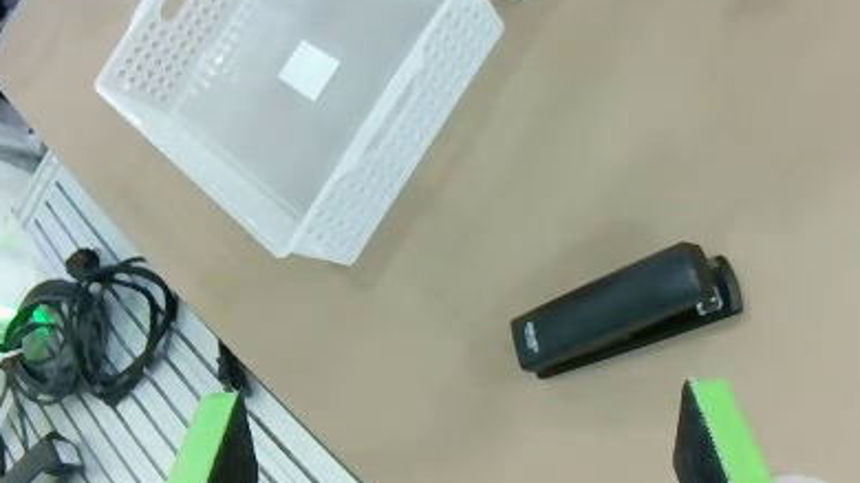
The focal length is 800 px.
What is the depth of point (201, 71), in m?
0.667
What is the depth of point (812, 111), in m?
0.414
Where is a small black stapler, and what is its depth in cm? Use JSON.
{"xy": [680, 290], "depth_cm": 36.8}
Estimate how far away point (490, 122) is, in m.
0.514
